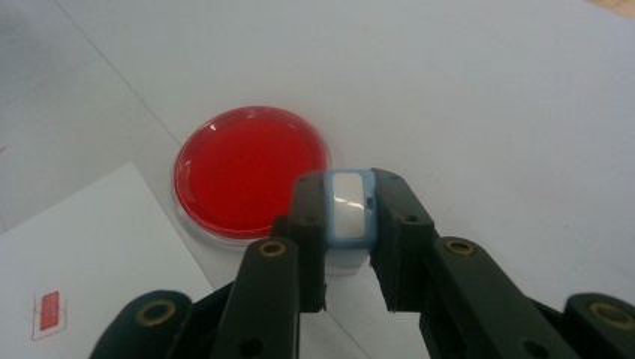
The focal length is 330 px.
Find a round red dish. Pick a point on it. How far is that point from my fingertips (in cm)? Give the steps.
Where the fingertips would meet: pixel (342, 204), depth ≈ 11.2 cm
Round red dish: pixel (255, 147), depth ≈ 16.8 cm
Forward = object depth - fingertip depth = 16.8 - 11.2 = 5.6 cm
Right of the fingertips ≈ -4.0 cm
Down from the fingertips ≈ -2.5 cm
Distance = √(forward² + right² + down²) = √(5.6² + (-4.0)² + (-2.5)²) = 7.3 cm
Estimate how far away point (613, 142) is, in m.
0.180
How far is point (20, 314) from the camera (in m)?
0.142
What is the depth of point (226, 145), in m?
0.169
